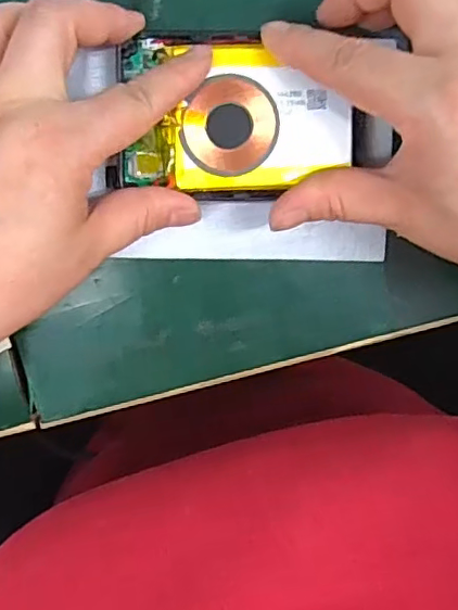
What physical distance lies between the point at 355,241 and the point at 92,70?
0.466 feet

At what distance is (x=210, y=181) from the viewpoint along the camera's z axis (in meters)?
0.256

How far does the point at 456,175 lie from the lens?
0.211m

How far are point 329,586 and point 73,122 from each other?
17.3cm

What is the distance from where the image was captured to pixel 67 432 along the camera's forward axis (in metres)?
0.408

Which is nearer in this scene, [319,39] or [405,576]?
[405,576]

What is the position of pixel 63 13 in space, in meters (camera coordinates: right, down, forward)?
(-0.059, -0.105, 0.206)

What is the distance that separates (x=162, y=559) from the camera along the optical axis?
20.7 cm

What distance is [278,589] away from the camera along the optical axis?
0.195m

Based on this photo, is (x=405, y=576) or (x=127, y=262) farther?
(x=127, y=262)

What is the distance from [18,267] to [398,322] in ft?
0.585

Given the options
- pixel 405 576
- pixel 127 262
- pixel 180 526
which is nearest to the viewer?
pixel 405 576

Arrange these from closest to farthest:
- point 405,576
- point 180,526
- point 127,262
point 405,576
point 180,526
point 127,262

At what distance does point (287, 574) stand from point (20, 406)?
0.491 ft

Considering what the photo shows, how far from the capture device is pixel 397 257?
0.945ft

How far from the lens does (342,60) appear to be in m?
0.218

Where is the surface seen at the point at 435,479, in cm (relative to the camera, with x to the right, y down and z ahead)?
(7.2, 6.0, 22.2)

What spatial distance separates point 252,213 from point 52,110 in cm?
10.4

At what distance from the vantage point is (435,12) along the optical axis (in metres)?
0.204

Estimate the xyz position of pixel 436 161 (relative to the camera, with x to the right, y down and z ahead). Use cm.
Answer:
(7.2, -5.0, 21.1)

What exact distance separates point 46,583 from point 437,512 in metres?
0.134

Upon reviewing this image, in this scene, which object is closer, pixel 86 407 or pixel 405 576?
pixel 405 576

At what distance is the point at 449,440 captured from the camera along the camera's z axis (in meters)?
0.238
